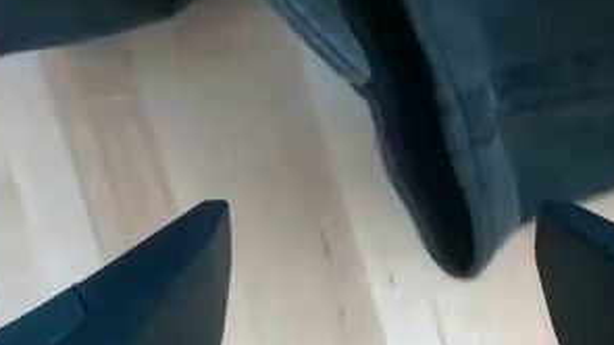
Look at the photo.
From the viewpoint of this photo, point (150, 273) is 3 inches away.
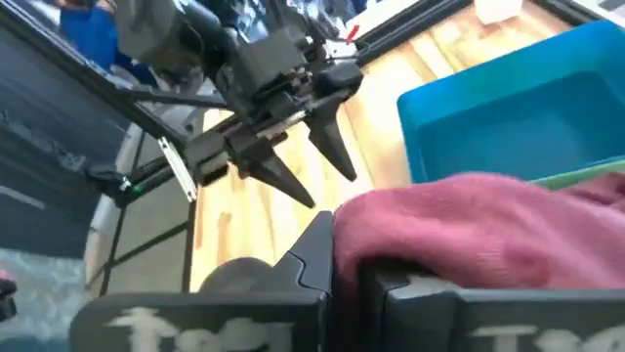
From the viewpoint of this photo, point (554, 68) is 16 inches away.
